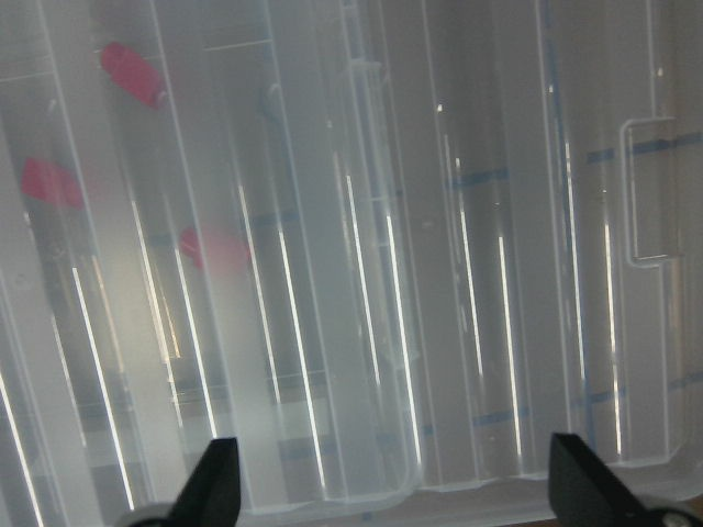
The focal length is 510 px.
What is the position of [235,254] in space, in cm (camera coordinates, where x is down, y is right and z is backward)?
(-0.3, -7.1, -29.5)

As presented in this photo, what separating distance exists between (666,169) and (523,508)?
0.737 ft

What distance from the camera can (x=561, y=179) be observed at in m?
0.29

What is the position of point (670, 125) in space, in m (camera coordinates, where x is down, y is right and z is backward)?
(-0.076, 0.178, -0.287)

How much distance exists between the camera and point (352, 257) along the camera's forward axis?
0.30 m

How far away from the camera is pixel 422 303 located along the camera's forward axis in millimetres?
301

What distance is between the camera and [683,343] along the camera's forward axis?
1.014 feet

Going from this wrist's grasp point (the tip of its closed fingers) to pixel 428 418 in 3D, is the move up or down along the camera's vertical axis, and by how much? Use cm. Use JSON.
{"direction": "down", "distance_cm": 3.8}

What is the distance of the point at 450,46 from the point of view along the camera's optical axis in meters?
0.28

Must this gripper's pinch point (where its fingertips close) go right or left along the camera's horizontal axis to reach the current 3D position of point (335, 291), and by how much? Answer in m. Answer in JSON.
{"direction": "left", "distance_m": 0.024}

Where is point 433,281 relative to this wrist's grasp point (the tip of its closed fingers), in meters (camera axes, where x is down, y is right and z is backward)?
(-0.047, 0.033, -0.140)

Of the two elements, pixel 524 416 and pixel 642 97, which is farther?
pixel 524 416

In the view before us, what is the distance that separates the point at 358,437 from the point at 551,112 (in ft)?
0.73

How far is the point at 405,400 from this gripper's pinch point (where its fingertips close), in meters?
0.15

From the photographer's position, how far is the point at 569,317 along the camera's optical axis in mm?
305

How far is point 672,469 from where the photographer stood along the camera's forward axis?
321 mm

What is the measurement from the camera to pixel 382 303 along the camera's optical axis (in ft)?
0.99

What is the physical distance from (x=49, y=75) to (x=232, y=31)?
10.3cm

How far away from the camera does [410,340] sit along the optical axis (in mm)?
305

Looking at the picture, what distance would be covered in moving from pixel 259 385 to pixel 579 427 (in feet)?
0.66

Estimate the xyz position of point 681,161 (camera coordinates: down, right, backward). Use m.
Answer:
(-0.057, 0.186, -0.292)

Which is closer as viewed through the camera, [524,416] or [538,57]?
[538,57]

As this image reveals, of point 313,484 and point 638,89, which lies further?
point 313,484

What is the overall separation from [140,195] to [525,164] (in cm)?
22.0

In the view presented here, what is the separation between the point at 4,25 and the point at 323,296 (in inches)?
8.93
